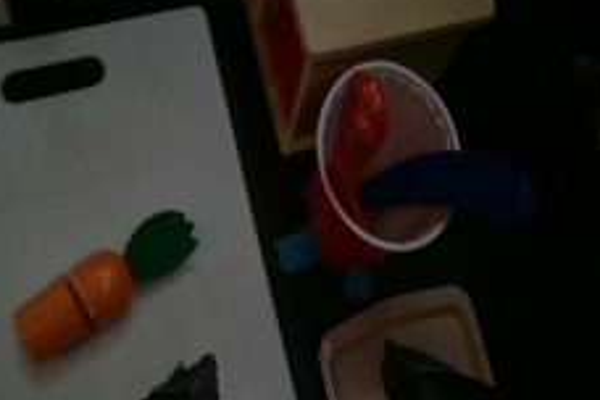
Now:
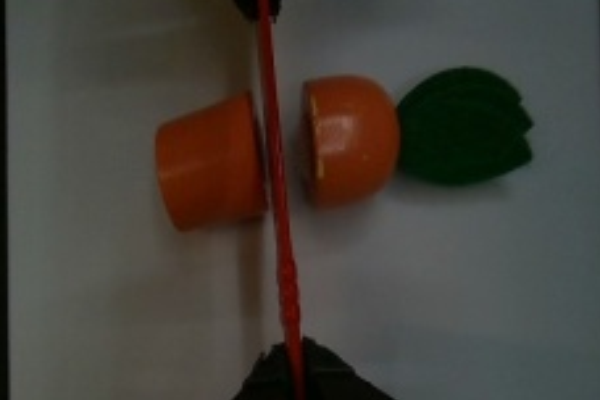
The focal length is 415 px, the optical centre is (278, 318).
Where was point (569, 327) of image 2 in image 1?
[256, 333]
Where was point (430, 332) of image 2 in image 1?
[185, 358]
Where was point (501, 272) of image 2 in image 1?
[217, 316]
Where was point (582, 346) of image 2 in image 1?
[264, 340]
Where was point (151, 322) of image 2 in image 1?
out of view
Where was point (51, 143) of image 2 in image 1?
out of view
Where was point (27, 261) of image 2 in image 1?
out of view
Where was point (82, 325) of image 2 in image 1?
out of view
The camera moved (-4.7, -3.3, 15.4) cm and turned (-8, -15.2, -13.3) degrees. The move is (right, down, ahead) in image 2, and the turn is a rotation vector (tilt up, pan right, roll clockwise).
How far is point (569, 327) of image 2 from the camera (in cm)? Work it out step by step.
Match in image 1: (256, 333)
Lens distortion: small
Corrected for the turn = (256, 333) rotated by (8, 15.2, 13.3) degrees = (371, 282)
Parallax in x = 371 - 569 = -198 px
Pixels from centre = 371 - 278 = 93 px
Depth = (focal length * move right - pixels from centre * move ahead) / parallax = (415 * (-4.7) - 93 * 15.4) / (-198) = (-1950.5 - 1432.2) / (-198) = -3382.7 / (-198) = 17.1 cm
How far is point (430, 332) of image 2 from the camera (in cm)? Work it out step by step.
Match in image 1: (185, 358)
Lens distortion: small, but non-square pixels can throw off triangulation
Estimated depth ~ 17.2 cm
